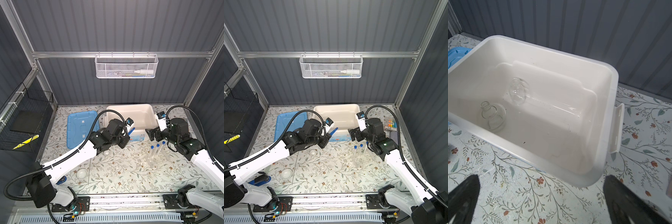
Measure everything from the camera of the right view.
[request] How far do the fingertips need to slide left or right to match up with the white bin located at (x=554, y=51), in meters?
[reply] right: 0.032 m
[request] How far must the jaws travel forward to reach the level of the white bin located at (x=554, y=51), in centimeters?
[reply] about 25.9 cm
